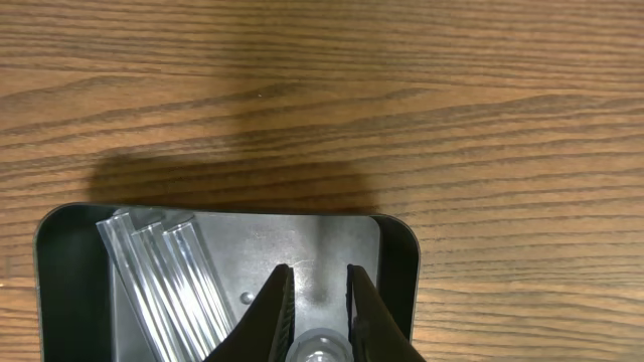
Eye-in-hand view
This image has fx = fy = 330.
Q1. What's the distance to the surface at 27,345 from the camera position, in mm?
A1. Approximately 204 millimeters.

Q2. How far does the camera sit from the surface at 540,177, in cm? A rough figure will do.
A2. Approximately 21 centimeters.

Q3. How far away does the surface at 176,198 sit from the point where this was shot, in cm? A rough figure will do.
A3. Approximately 20 centimeters.

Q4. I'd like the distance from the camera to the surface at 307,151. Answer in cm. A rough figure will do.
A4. Approximately 20 centimeters.

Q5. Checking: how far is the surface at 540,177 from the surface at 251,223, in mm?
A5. Approximately 187 millimeters.

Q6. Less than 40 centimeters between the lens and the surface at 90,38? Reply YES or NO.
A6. YES.

